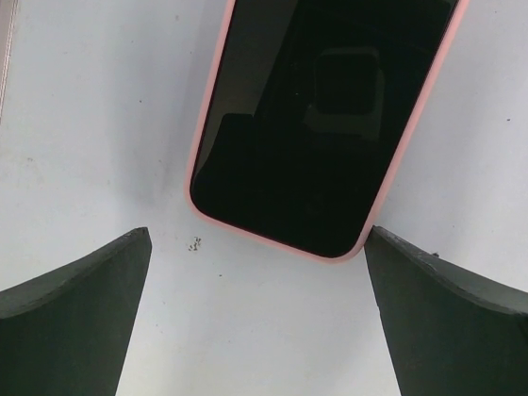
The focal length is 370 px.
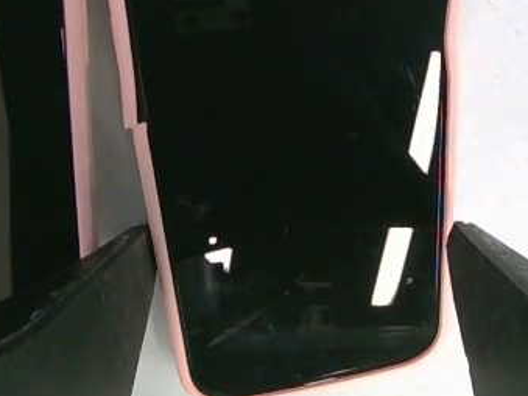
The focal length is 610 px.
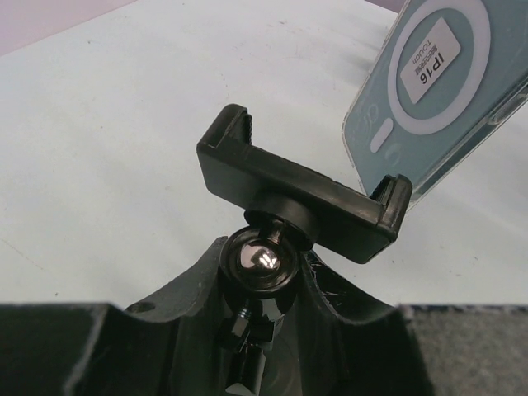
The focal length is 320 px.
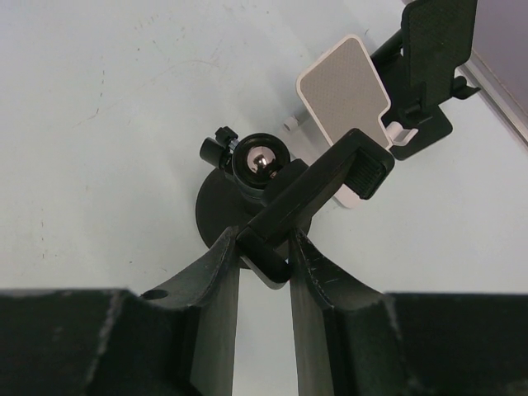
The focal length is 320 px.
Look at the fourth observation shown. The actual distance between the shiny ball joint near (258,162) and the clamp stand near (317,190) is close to 4.8 centimeters.
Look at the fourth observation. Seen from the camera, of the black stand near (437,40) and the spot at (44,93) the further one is the spot at (44,93).
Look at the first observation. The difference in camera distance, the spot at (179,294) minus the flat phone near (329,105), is 3.9 centimeters.
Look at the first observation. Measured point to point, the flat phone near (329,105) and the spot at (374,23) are 3.1 centimeters apart.
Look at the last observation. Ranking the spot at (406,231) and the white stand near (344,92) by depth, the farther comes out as the spot at (406,231).
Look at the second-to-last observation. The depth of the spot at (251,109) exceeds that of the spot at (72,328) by 38.2 centimeters.
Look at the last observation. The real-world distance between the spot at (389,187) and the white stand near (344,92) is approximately 13.2 centimeters.
